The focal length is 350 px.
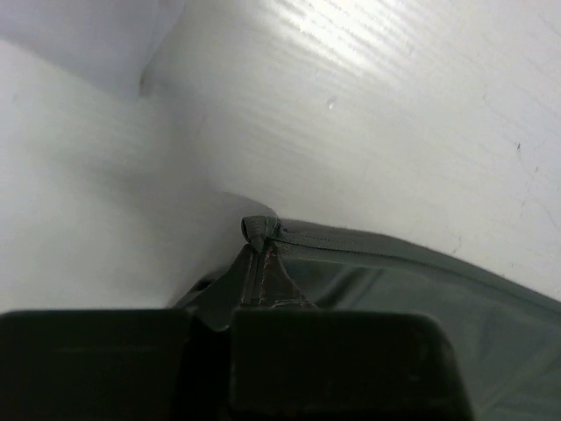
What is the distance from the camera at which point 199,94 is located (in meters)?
0.123

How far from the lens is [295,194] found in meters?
0.150

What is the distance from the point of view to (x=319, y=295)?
0.580 feet

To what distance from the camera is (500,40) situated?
125 mm

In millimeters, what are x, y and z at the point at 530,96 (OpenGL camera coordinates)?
(105, 48, -138)

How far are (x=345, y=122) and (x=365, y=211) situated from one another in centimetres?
4.5

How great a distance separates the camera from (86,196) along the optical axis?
5.44 inches

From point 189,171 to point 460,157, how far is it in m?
0.117

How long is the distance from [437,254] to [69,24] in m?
0.185

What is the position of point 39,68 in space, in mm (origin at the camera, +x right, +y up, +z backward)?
(-77, 48, -112)

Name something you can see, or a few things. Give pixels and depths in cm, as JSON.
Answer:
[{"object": "tee", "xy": [421, 289], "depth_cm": 18.7}]

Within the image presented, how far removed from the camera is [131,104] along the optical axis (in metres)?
0.122

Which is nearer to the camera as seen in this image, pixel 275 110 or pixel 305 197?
pixel 275 110

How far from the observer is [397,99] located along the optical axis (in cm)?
13.3

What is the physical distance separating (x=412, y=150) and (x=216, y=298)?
10.5cm

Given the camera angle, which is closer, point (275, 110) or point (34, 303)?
point (275, 110)

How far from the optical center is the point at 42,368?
0.031 metres

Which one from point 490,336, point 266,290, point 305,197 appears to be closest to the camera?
point 266,290
